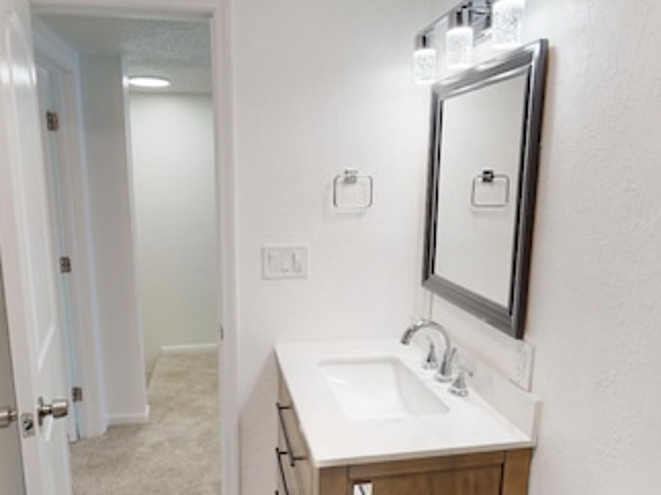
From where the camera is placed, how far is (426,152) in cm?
187

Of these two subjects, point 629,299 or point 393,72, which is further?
point 393,72

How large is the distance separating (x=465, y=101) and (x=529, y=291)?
0.62 m

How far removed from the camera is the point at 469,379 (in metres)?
1.56

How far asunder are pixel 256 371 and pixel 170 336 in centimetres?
259

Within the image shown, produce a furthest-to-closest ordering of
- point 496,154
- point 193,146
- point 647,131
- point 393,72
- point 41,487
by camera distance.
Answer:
point 193,146 > point 393,72 > point 496,154 > point 41,487 > point 647,131

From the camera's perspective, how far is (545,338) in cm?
126

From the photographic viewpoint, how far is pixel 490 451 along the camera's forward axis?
1.26 metres

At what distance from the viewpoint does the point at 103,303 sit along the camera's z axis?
280 cm

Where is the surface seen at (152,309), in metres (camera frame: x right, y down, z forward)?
(-1.48, 0.52, 4.09)

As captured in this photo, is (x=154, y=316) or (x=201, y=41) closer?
(x=201, y=41)

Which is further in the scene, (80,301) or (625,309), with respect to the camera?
(80,301)

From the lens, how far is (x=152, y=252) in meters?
4.00

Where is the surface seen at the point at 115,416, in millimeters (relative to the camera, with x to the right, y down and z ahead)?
(-1294, 1013, 2938)

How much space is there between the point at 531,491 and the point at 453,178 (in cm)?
93

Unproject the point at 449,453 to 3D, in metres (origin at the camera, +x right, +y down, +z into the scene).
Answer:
(0.28, 0.49, 1.22)

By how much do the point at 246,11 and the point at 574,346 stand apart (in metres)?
1.41

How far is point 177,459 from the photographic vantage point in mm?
2617

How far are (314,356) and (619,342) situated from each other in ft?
3.23

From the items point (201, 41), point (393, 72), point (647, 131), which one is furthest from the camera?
point (201, 41)

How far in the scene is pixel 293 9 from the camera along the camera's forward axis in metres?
1.72

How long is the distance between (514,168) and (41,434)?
139 cm

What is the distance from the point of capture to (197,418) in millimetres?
3102
